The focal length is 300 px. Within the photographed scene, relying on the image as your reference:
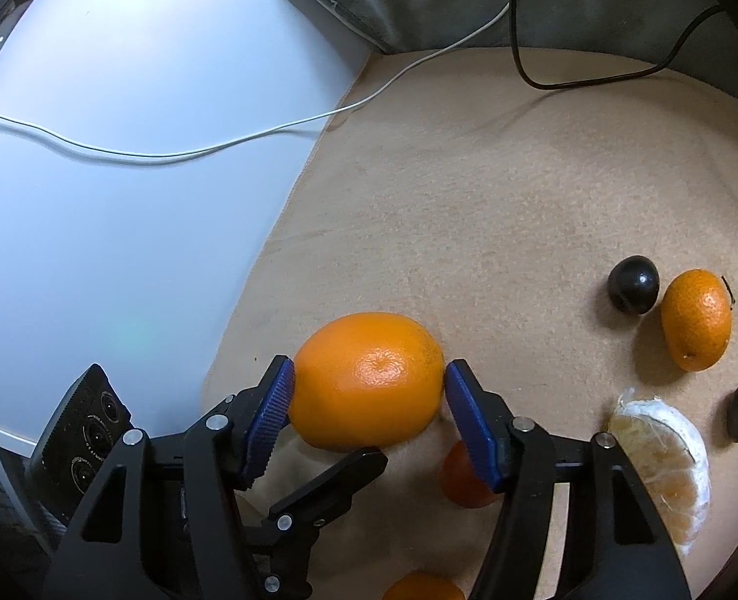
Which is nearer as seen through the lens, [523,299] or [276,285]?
[523,299]

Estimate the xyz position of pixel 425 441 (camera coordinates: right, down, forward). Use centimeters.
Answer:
(2.6, 6.6, 12.9)

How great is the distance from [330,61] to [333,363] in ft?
0.945

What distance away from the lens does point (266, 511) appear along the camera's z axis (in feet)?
0.583

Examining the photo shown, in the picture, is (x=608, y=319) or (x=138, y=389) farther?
(x=138, y=389)

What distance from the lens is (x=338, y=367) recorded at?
110 millimetres

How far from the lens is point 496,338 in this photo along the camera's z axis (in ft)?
0.402

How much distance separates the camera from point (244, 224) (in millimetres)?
265

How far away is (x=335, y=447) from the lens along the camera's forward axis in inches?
4.46

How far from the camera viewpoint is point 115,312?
0.690 feet

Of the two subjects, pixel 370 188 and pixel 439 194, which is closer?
pixel 439 194

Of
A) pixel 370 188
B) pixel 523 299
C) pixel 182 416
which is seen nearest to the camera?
pixel 523 299

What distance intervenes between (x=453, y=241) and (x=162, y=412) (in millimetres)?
355

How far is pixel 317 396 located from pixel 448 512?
81 millimetres

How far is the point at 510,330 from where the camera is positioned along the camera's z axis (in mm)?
119

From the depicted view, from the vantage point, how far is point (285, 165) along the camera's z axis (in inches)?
10.41

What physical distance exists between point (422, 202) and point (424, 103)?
9.7 cm

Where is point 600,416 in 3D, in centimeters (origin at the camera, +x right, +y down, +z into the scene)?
(8.8, 4.6, 8.4)

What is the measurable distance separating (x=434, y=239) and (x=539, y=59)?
0.160 m

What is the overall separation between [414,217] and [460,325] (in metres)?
0.071

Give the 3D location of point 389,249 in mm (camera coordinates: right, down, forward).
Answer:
(12, -30, 176)

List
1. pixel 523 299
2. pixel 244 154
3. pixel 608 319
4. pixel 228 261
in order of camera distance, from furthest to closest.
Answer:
pixel 228 261
pixel 244 154
pixel 523 299
pixel 608 319

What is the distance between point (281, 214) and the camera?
27.5 centimetres
